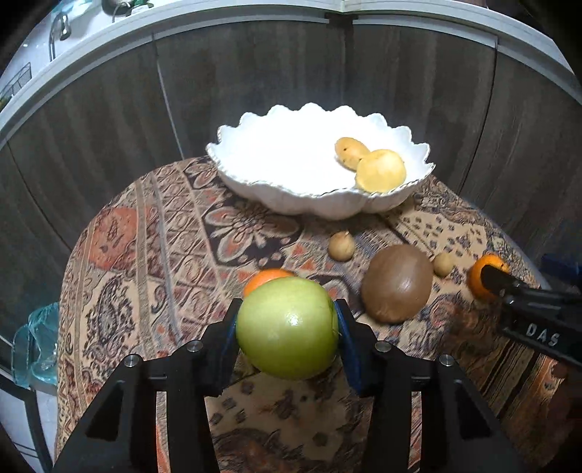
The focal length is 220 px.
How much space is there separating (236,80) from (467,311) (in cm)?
54.0

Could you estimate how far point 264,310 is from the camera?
3.30 inches

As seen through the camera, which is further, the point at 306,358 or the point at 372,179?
the point at 372,179

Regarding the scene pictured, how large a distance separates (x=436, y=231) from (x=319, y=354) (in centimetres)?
22.4

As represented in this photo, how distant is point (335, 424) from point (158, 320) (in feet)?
0.55

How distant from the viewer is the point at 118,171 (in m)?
0.36

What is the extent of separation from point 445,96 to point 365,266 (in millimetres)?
370

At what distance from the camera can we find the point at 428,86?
279mm

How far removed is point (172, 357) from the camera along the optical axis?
2.54 inches

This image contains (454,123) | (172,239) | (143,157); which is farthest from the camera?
(143,157)

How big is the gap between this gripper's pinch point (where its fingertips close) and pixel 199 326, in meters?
0.09

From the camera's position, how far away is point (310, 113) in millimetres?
344

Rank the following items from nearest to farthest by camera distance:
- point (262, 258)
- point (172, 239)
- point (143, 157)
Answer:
point (262, 258) → point (172, 239) → point (143, 157)

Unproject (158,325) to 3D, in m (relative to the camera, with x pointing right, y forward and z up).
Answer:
(-0.114, 0.165, -0.069)

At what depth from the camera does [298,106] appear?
0.48 m

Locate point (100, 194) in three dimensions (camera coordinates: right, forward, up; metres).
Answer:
(-0.425, 0.366, 0.120)

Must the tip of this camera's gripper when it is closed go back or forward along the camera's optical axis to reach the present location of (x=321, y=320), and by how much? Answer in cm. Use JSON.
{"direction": "back", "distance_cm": 4.7}

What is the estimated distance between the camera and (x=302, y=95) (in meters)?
0.46

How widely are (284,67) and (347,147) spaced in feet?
0.99

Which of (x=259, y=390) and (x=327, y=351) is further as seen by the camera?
(x=259, y=390)

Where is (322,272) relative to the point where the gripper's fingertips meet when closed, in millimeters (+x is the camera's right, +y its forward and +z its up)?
(31, 70, 12)

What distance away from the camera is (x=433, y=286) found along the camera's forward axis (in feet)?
0.58

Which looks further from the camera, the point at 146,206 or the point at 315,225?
the point at 146,206

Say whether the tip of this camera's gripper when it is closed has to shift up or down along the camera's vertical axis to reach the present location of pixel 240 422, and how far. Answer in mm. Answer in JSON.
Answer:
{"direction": "down", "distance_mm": 86}

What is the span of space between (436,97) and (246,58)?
386 mm

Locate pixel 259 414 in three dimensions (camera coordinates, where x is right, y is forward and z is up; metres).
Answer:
(-0.020, 0.122, -0.115)

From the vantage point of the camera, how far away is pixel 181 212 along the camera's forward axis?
26.5 cm
